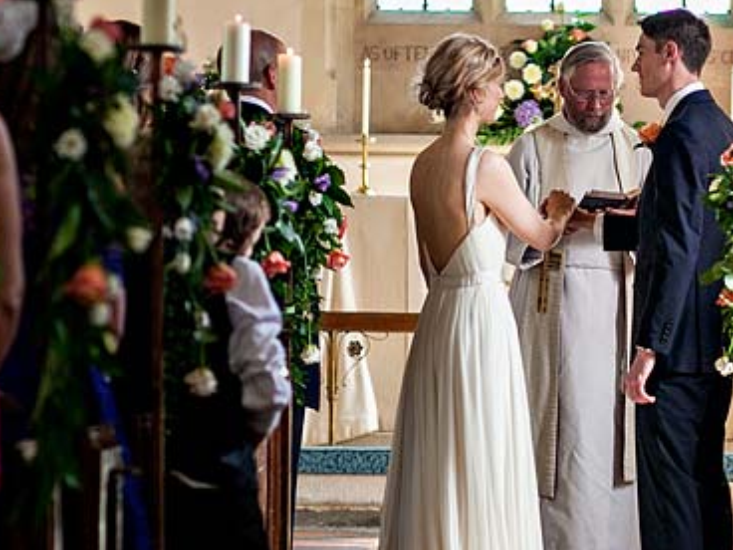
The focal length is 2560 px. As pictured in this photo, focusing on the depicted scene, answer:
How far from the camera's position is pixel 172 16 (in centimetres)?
500

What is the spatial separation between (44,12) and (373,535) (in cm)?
702

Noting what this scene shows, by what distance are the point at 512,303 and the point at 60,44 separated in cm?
386

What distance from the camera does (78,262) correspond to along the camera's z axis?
167 inches

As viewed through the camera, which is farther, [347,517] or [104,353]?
[347,517]

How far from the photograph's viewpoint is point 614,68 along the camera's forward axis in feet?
26.1

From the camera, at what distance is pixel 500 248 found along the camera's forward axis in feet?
23.5

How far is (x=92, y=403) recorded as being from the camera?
4.41 meters

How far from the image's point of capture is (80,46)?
4359 mm

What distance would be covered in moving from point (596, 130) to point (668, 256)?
1223mm

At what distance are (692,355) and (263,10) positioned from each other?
24.5ft

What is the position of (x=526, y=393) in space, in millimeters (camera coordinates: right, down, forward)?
(476, 352, 7580)

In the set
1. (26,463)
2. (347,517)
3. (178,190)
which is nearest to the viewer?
(26,463)

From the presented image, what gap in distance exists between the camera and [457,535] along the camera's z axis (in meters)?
6.97

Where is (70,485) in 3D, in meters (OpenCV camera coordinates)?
(-0.47, 0.34, 4.10)

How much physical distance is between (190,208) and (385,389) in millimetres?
8079

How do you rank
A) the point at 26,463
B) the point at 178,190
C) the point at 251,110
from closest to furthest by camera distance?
1. the point at 26,463
2. the point at 178,190
3. the point at 251,110

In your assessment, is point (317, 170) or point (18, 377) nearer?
point (18, 377)

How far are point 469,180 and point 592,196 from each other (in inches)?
34.3

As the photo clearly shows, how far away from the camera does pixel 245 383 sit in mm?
4992

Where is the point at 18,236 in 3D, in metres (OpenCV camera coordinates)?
(-0.50, -0.06, 3.73)

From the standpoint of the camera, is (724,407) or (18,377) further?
(724,407)

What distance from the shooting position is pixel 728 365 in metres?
6.95
